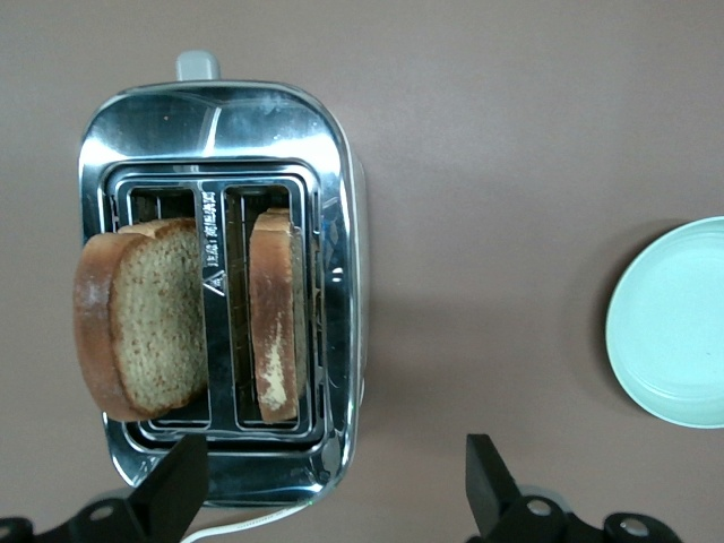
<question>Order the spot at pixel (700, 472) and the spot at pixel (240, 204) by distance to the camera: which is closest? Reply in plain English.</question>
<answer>For the spot at pixel (700, 472) versus the spot at pixel (240, 204), closer to the camera is the spot at pixel (240, 204).</answer>
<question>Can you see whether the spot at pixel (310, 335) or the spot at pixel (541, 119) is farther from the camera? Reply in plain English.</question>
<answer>Of the spot at pixel (310, 335) and the spot at pixel (541, 119), the one sitting further away is the spot at pixel (541, 119).</answer>
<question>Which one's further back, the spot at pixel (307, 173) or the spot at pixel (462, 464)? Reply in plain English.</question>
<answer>Ranking the spot at pixel (307, 173) and the spot at pixel (462, 464) by depth, the farther comes out as the spot at pixel (462, 464).</answer>
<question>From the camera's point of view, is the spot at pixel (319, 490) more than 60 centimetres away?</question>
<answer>No</answer>
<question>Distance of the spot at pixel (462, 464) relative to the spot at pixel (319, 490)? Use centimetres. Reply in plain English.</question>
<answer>In the real scene, the spot at pixel (319, 490) and the spot at pixel (462, 464) are separated by 23.8 centimetres, point to point.</answer>
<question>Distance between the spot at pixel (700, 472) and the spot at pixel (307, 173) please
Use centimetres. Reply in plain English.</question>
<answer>Straight-line distance, the spot at pixel (700, 472) to the spot at pixel (307, 173): 49.8 centimetres.</answer>
